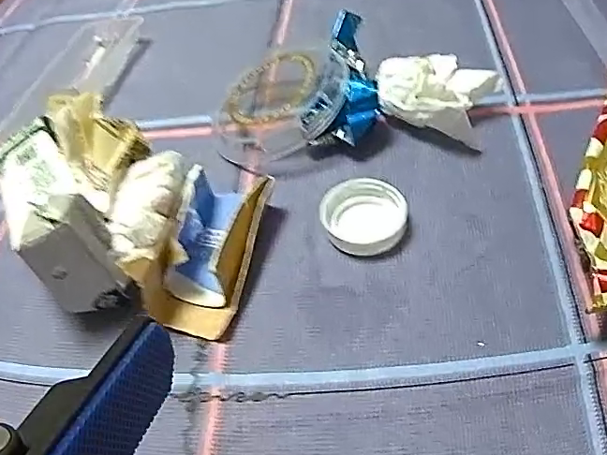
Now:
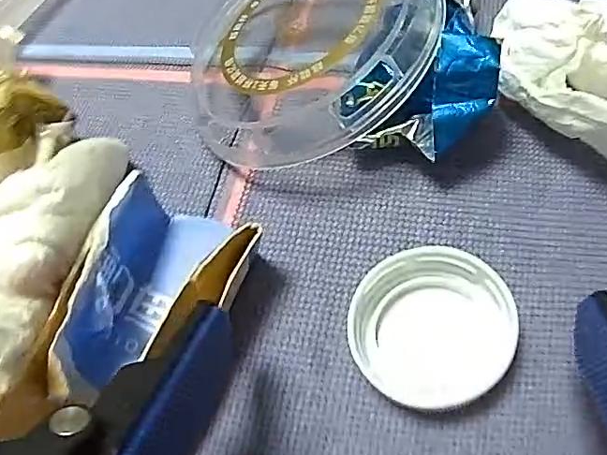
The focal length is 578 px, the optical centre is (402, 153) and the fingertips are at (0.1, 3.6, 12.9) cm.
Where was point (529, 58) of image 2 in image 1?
[395, 90]
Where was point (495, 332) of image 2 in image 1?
[397, 216]
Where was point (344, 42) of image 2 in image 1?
[296, 96]
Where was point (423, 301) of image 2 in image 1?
[358, 210]
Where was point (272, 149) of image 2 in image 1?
[265, 153]
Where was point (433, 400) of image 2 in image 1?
[371, 251]
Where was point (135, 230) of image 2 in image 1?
[202, 194]
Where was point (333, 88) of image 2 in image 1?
[296, 115]
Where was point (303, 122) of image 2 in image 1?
[281, 135]
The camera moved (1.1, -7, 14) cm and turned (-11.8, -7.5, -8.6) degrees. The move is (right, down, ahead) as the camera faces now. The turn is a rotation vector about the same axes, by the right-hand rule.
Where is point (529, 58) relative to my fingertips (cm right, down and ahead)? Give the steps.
In image 1: (395, 90)
Lens distortion: small
Corrected for the turn = (395, 90) rotated by (11.8, 7.5, 8.6) degrees = (492, -30)
Disparity in y = -30 - 58 = -88 px
Pixels from centre = -30 - 153 = -183 px
Depth = (focal length * move down - pixels from centre * move ahead) / disparity = (578 * (-7) - (-183) * 14) / (-88) = (-4046 - (-2562)) / (-88) = -1484 / (-88) = 16.9 cm
Right of the camera = (x - centre x) * depth / focal length = (529 - 402) * 16.9 / 578 = 3.7 cm
Down from the camera = (y - centre y) * depth / focal length = (58 - 153) * 16.9 / 578 = -2.8 cm
From the fingertips = (right, down, depth) - fingertips = (3.7, -2.8, 16.9) - (0.1, 3.6, 12.9) = (3.6, -6.4, 4.0) cm
Would closing now pinch that exact spot? no
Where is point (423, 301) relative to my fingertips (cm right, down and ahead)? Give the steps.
In image 1: (358, 210)
Lens distortion: small
Corrected for the turn = (358, 210) rotated by (11.8, 7.5, 8.6) degrees = (435, 89)
Disparity in y = 89 - 301 = -212 px
Pixels from centre = 89 - 153 = -64 px
Depth = (focal length * move down - pixels from centre * move ahead) / disparity = (578 * (-7) - (-64) * 14) / (-212) = (-4046 - (-896)) / (-212) = -3150 / (-212) = 14.9 cm
Right of the camera = (x - centre x) * depth / focal length = (423 - 402) * 14.9 / 578 = 0.5 cm
Down from the camera = (y - centre y) * depth / focal length = (301 - 153) * 14.9 / 578 = 3.8 cm
From the fingertips = (right, down, depth) - fingertips = (0.5, 3.8, 14.9) - (0.1, 3.6, 12.9) = (0.4, 0.2, 2.0) cm
Would closing now pinch that exact spot? no
